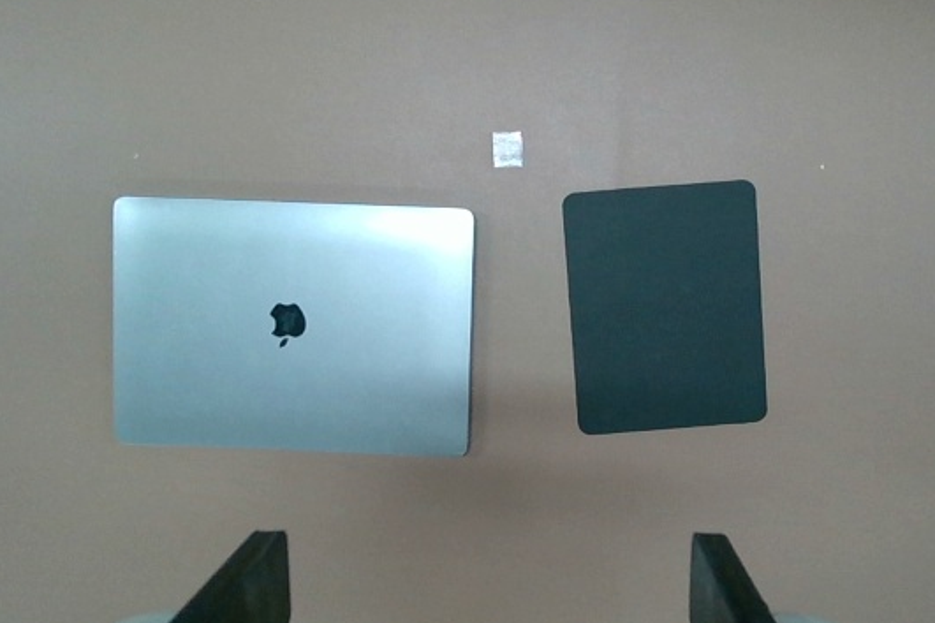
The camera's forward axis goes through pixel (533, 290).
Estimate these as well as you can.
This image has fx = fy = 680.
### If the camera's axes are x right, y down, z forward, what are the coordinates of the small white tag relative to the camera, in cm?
-2.3, -12.5, 57.2

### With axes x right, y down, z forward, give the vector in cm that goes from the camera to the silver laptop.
-20.7, 3.0, 57.2

